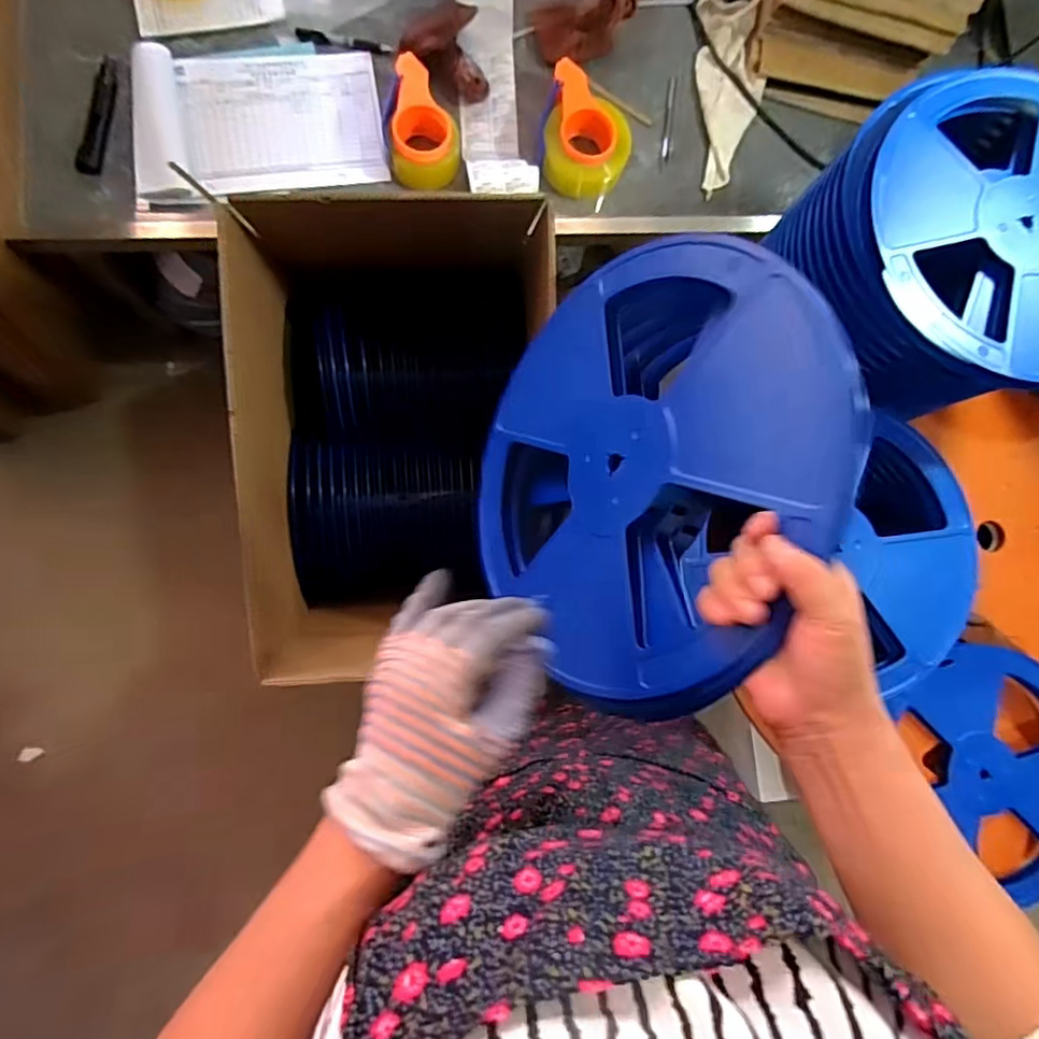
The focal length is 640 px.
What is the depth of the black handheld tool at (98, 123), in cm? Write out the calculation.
Opposite edges: (109, 56), (85, 175)
True size across the line of sight ~ 16.7 cm
Size in pixels = sqrt((109 - 85)**2 + (175 - 56)**2) = 121 px
Depth = focal length * true size / size in pixels = 640 * 16.7 / 121 = 88.3 cm
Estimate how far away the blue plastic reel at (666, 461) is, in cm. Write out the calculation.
Opposite edges: (672, 236), (672, 716)
True size across the line of sight ~ 35.1 cm
Size in pixels = 716 - 236 = 480 px
Depth = focal length * true size / size in pixels = 640 * 35.1 / 480 = 46.8 cm
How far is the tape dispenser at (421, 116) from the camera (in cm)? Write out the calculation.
Opposite edges: (410, 52), (410, 189)
True size across the line of sight ~ 19.4 cm
Size in pixels = 189 - 52 = 137 px
Depth = focal length * true size / size in pixels = 640 * 19.4 / 137 = 90.6 cm
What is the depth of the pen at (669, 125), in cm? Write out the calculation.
Opposite edges: (673, 76), (664, 164)
True size across the line of sight ~ 13.5 cm
Size in pixels = sqrt((673 - 664)**2 + (164 - 76)**2) = 88 px
Depth = focal length * true size / size in pixels = 640 * 13.5 / 88 = 98.2 cm
